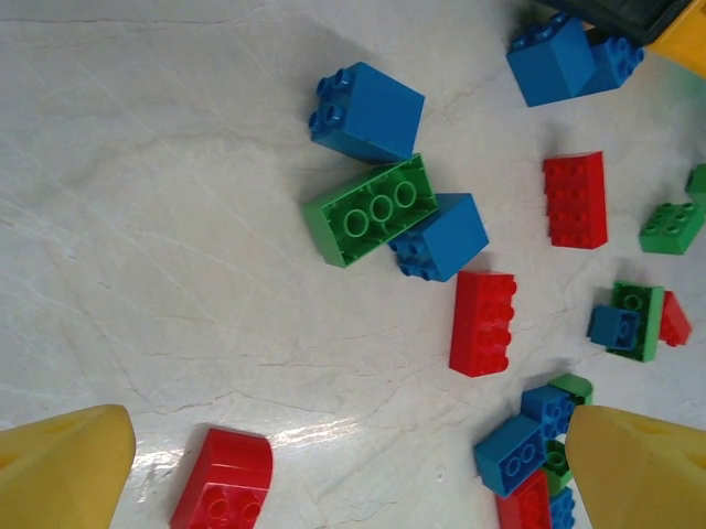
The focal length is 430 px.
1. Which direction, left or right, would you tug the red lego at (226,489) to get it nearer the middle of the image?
right
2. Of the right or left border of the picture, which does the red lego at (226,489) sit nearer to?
left
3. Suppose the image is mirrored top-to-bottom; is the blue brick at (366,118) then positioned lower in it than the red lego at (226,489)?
yes
